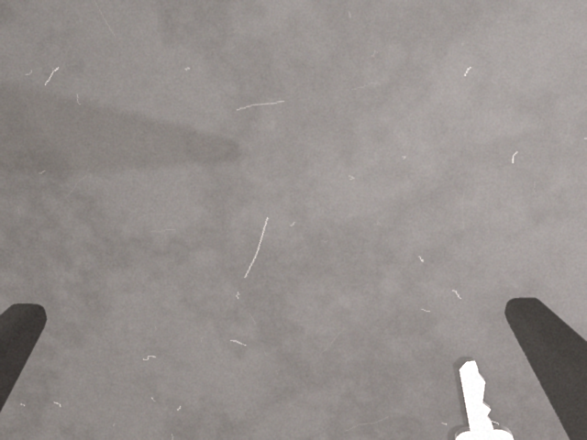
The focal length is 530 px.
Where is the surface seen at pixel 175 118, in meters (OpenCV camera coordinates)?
(-0.042, -0.036, 0.190)

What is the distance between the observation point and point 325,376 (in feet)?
0.710

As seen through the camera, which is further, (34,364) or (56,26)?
(34,364)

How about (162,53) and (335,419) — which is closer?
(162,53)

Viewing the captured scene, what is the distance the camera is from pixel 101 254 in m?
0.216

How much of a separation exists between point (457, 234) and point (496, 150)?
0.104 feet

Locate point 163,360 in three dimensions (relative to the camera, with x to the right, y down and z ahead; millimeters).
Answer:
(-57, 61, 230)

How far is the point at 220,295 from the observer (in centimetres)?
21.2

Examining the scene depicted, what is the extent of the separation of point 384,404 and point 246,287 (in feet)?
0.246

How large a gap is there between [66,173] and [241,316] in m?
0.089

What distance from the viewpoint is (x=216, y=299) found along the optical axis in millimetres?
213

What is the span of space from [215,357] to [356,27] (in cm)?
14.2

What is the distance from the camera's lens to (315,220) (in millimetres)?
193

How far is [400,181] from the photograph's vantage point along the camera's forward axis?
0.182 meters

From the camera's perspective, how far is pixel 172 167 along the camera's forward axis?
0.645 ft

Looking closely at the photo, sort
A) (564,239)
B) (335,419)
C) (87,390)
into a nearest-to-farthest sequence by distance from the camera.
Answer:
(564,239)
(335,419)
(87,390)

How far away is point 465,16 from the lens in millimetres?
161

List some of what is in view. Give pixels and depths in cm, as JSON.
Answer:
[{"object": "key", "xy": [478, 408], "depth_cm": 20.5}]
